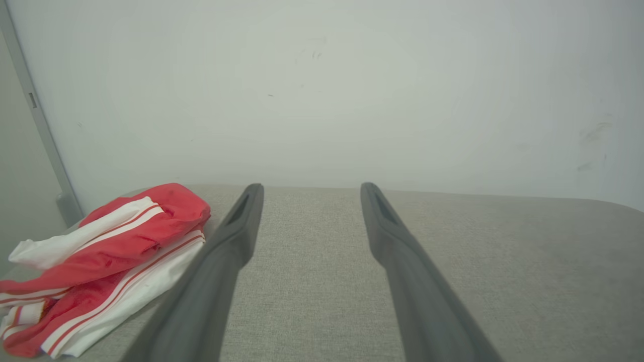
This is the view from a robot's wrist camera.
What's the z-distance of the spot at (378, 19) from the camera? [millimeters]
514
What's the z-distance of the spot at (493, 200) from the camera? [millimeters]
464
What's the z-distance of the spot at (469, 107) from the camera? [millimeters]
583
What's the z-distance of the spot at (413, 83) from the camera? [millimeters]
564
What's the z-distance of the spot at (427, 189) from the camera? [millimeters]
673
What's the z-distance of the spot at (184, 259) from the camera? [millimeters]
268
